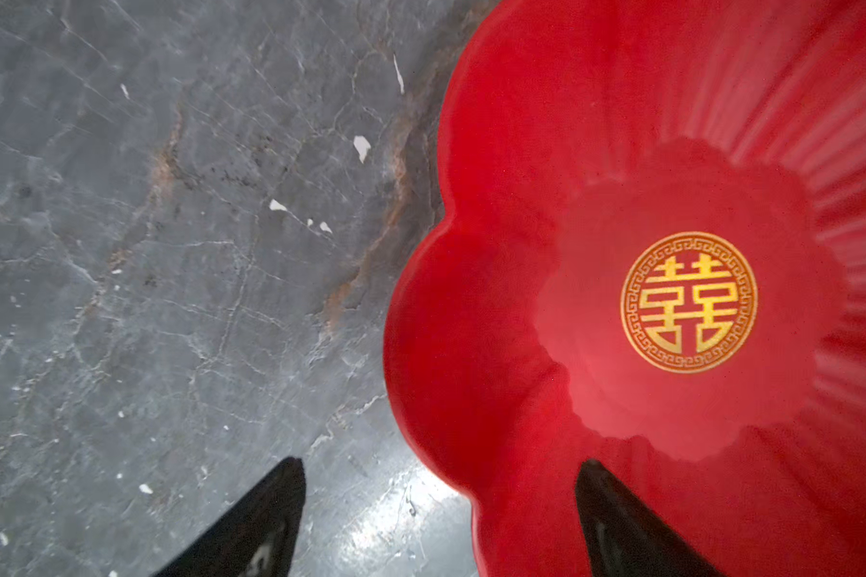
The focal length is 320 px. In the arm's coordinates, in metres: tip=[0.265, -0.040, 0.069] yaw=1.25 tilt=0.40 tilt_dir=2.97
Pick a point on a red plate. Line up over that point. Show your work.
Red plate: at (499, 325)
Going straight down, the gripper lands at: (440, 450)
Offset right in the picture: about 0.022 m
Offset up in the picture: about 0.035 m
Picture right, in the arm's axes = (cos(yaw), sin(yaw)) = (cos(1.25), sin(1.25)) = (0.315, 0.949)
Picture up, in the arm's axes = (-sin(yaw), cos(yaw)) = (-0.949, 0.315)
Move = offset right * picture right + offset up * picture up = 0.022 * (0.315, 0.949) + 0.035 * (-0.949, 0.315) = (-0.026, 0.032) m
Goal = tip + move = (0.265, -0.040) + (-0.026, 0.032) = (0.239, -0.008) m
Distance to move = sqrt((-0.026)^2 + 0.032^2) = 0.041 m
Lined up to begin with (within 0.02 m)? 0.041 >= 0.02, so no
